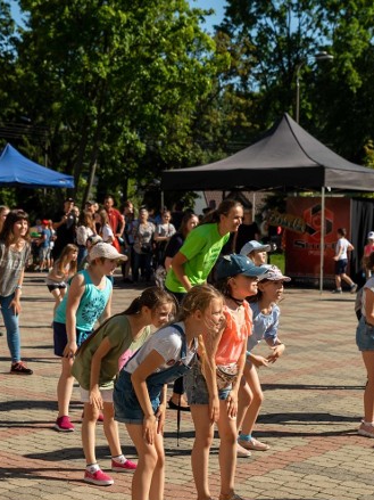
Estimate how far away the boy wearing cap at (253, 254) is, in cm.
797.3
